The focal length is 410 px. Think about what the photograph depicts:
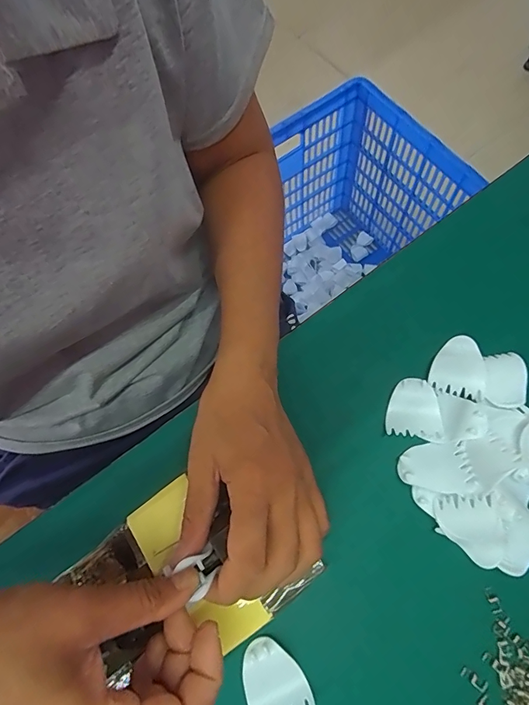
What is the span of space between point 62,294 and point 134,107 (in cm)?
11.2

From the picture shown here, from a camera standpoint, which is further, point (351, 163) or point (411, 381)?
point (351, 163)

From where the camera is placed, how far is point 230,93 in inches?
11.68

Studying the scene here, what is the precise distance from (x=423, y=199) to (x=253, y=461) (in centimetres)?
85.2

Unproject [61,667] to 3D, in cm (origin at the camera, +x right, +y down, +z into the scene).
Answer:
(-8.6, 13.3, 17.1)

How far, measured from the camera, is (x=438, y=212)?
2.873ft

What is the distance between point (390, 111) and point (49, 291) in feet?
2.72

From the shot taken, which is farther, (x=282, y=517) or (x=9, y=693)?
(x=282, y=517)

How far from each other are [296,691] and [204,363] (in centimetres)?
27.9

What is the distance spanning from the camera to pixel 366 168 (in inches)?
39.30

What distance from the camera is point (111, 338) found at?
34.9 centimetres

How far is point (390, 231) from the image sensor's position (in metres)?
1.06

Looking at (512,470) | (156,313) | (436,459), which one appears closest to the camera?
(512,470)

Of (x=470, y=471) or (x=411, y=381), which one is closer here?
(x=470, y=471)

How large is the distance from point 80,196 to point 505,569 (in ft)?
1.12

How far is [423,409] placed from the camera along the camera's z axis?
0.978ft

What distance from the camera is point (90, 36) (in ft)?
0.61

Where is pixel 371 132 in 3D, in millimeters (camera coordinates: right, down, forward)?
(239, -491, 905)

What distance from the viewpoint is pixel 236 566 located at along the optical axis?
0.22 m

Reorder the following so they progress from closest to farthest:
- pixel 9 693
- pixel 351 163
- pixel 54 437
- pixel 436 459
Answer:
1. pixel 9 693
2. pixel 436 459
3. pixel 54 437
4. pixel 351 163

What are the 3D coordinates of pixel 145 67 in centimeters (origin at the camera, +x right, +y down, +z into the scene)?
(-6.1, -14.7, 20.9)

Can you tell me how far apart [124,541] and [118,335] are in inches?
6.50

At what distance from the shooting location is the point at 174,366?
390 mm
